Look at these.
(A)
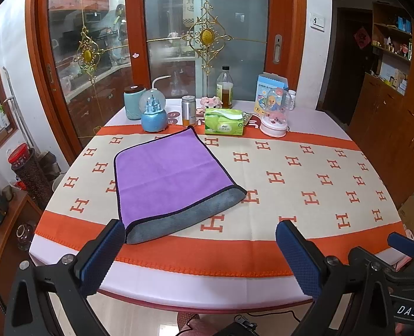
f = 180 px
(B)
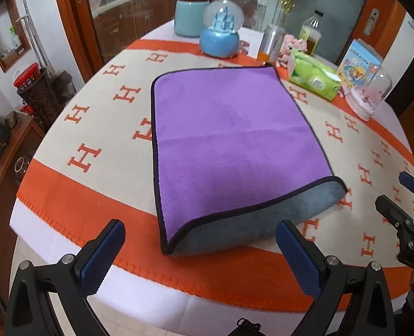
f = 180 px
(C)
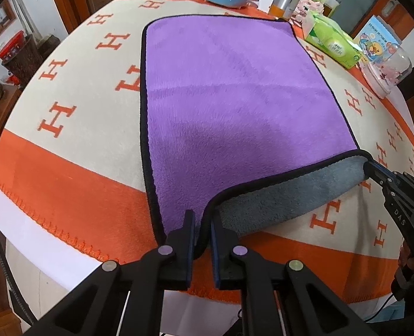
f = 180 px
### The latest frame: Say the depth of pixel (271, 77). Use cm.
21.1

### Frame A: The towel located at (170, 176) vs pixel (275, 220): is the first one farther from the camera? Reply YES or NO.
YES.

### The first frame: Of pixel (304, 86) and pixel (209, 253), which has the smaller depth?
pixel (209, 253)

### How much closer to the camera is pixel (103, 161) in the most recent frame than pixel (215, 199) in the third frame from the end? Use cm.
25.3

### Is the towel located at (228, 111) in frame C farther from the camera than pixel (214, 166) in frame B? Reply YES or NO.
NO.

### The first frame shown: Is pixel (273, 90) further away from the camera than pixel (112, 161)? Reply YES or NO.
YES.

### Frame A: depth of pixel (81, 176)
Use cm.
46.6

